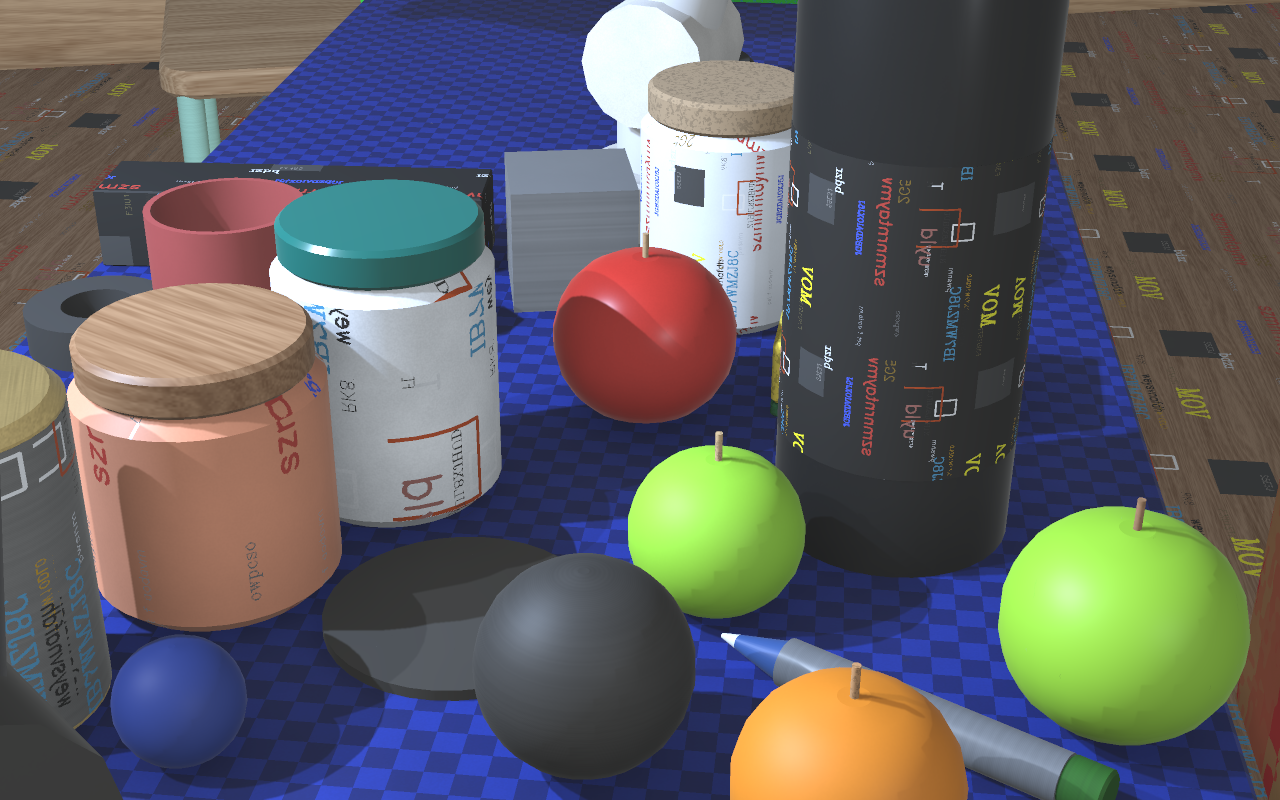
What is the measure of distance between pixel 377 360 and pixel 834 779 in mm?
246

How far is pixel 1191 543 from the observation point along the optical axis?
0.515 metres

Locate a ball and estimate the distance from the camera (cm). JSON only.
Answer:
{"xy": [178, 701], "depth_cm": 50.1}

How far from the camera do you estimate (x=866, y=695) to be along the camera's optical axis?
0.460 meters

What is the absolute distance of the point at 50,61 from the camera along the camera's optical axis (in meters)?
3.395

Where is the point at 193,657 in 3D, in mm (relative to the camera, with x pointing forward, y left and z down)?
(509, 132, 76)

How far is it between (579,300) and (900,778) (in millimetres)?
299

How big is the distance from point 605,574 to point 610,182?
0.346 metres

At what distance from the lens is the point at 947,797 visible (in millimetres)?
451

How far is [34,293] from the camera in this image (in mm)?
2423

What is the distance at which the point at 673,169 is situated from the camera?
2.516 ft

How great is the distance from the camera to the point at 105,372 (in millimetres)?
547

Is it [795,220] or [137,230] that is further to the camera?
[137,230]

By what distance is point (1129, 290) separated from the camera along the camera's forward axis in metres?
2.456

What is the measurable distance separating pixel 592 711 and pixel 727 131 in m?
0.343

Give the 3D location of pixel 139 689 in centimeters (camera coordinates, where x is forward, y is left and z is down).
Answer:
(50.3, 14.6, 8.4)

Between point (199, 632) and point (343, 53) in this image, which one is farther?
point (343, 53)

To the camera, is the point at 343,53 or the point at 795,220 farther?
the point at 343,53
